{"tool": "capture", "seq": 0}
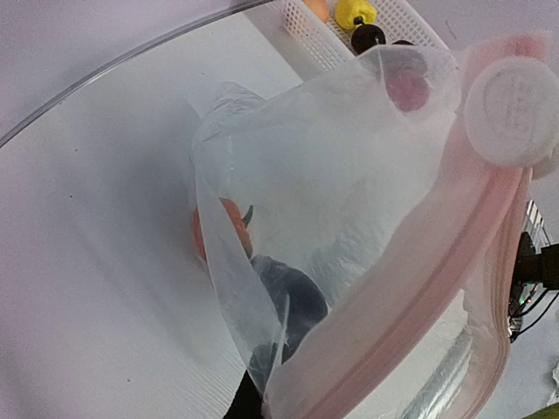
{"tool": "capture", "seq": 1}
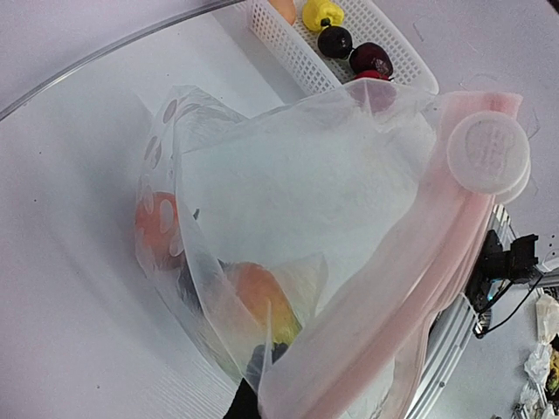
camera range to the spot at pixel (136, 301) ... 12.3 inches
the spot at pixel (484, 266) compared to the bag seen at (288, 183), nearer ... the bag seen at (288, 183)
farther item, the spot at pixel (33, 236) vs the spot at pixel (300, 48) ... the spot at pixel (300, 48)
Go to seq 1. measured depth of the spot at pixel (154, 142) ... 14.3 inches
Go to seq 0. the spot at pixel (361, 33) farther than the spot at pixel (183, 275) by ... 5.0 inches
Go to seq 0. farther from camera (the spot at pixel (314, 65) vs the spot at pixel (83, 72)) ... the spot at pixel (314, 65)
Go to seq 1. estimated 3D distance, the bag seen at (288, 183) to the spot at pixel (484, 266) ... 18.6 inches
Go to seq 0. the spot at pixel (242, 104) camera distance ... 16.2 inches
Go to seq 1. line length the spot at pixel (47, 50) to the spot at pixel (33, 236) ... 10.1 inches
